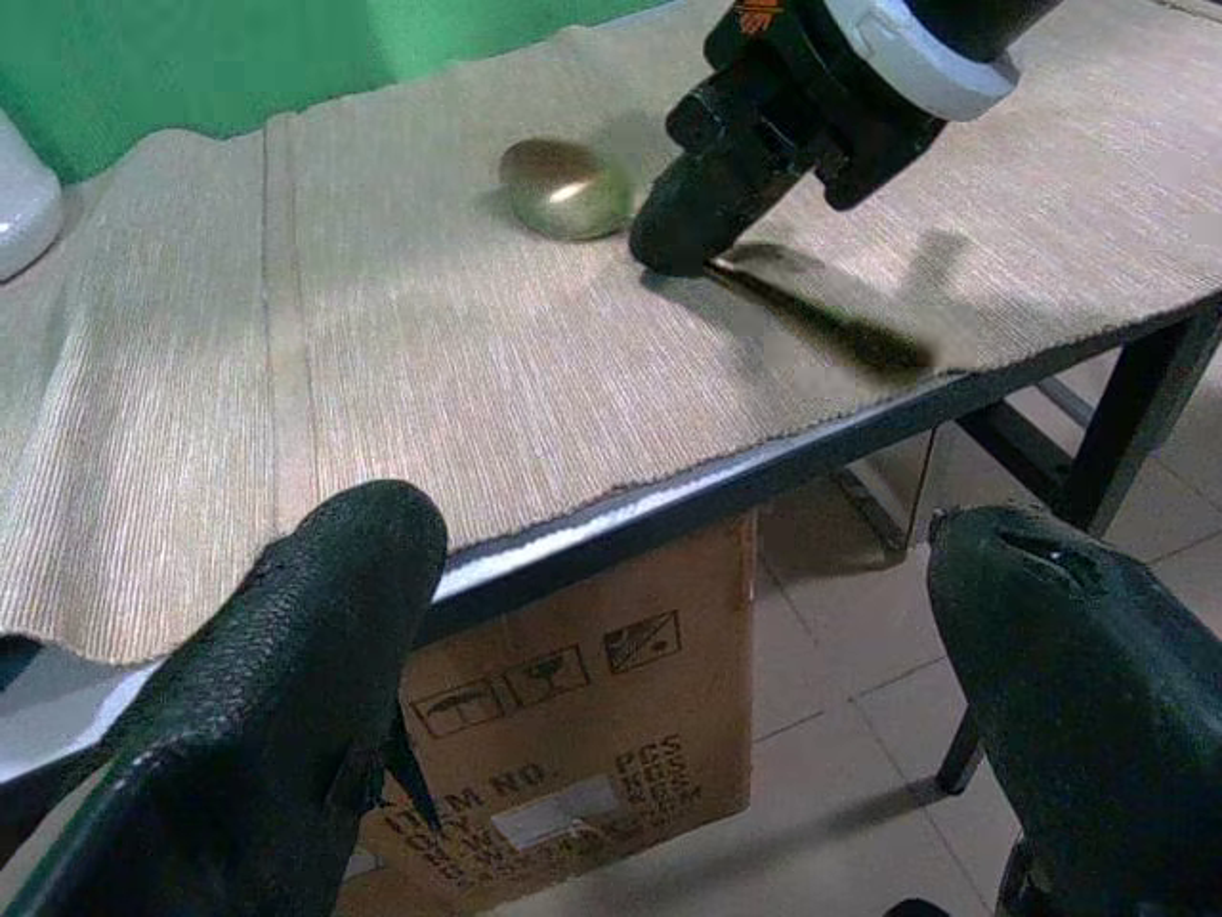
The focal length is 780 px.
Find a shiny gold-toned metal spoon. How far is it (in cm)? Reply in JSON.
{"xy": [569, 195], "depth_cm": 29.0}
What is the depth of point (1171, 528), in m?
0.900
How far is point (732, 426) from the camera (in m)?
0.222
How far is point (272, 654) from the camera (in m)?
0.063
